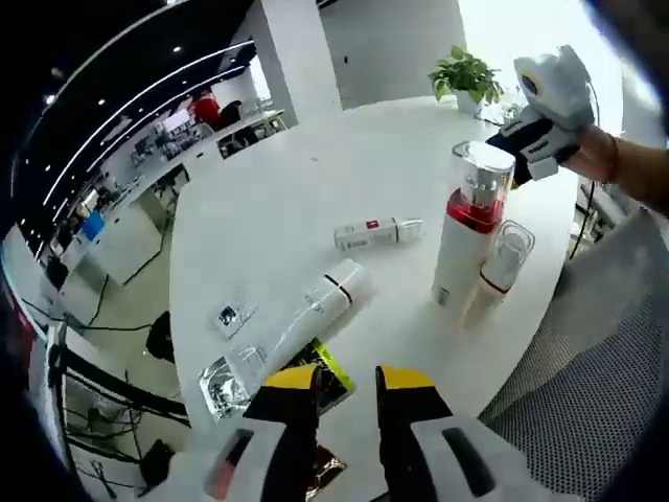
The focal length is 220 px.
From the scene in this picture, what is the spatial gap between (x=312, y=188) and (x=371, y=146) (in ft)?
0.797

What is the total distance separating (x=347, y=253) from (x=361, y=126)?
2.170 ft

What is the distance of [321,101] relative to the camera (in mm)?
2254

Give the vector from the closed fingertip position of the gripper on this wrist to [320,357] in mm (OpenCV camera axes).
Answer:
(-22, 43, 85)

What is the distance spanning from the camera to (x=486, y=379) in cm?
15.9

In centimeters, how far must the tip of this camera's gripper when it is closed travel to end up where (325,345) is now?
10.1

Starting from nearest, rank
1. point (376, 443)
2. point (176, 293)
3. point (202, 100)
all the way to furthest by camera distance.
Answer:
point (376, 443) < point (176, 293) < point (202, 100)

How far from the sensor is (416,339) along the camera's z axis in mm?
204

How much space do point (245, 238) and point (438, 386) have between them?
0.369 m

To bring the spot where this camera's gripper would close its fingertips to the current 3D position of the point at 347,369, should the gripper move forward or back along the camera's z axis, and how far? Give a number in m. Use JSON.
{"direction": "forward", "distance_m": 0.073}

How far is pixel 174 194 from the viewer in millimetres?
2650

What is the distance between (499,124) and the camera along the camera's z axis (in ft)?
2.102

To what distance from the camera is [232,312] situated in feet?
0.870

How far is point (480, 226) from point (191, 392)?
344 millimetres

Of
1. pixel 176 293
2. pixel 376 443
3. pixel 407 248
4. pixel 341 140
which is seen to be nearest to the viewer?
pixel 376 443

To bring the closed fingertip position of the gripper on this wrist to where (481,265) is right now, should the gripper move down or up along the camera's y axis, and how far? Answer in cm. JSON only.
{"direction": "up", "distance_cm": 5.0}

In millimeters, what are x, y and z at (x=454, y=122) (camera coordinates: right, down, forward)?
(430, -557, 659)

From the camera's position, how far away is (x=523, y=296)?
0.201 m

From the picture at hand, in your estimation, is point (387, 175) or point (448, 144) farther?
point (448, 144)

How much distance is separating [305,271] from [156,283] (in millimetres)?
2160

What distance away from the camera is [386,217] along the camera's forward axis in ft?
1.089

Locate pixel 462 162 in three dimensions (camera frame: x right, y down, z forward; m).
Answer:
(0.072, -0.062, 0.110)

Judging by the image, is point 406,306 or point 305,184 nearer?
point 406,306

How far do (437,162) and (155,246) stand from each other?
277.0 centimetres

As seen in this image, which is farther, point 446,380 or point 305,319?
point 305,319

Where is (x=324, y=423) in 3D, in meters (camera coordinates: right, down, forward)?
(-0.019, 0.146, 0.165)

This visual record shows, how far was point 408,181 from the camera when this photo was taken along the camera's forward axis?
15.42 inches
